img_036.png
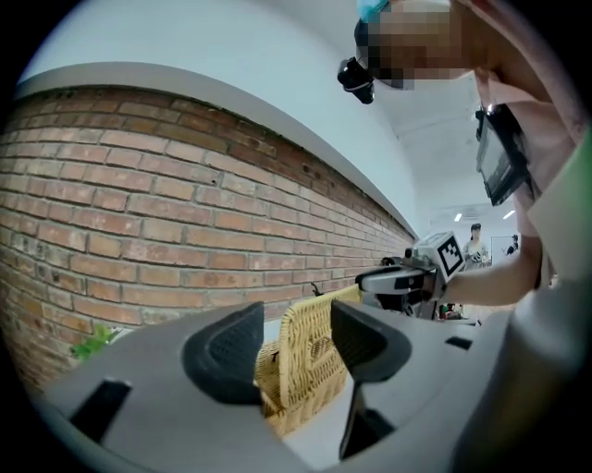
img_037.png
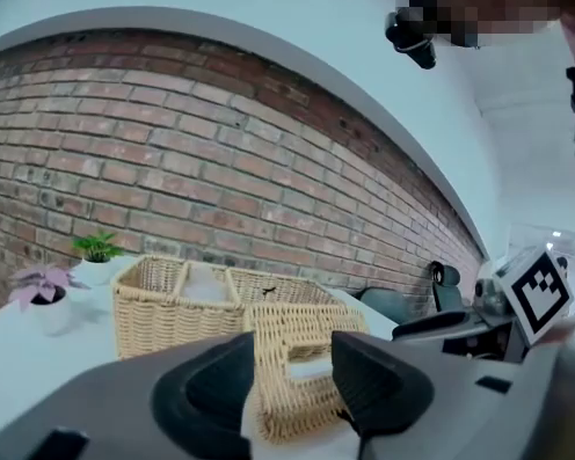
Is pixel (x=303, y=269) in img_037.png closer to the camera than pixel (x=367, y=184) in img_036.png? Yes.
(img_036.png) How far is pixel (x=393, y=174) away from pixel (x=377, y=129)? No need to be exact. 42 centimetres.
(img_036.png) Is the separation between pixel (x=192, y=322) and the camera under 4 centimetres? No.
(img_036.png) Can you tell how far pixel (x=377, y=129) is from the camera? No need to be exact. 94 centimetres.
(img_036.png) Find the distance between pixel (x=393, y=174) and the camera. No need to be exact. 106 centimetres.
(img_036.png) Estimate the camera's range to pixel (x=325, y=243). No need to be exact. 64 centimetres.
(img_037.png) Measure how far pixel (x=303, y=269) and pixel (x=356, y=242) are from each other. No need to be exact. 25 centimetres.
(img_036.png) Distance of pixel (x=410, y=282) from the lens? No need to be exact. 18 centimetres.
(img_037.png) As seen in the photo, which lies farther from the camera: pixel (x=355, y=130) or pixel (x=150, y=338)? Pixel (x=355, y=130).
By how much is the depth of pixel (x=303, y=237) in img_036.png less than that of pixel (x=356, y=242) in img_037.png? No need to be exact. 11 centimetres.
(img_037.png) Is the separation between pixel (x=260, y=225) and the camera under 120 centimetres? Yes.
